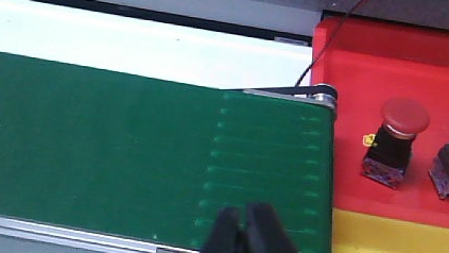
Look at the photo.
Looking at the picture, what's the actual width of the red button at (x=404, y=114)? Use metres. approximately 0.036m
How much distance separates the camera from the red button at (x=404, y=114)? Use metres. approximately 0.417m
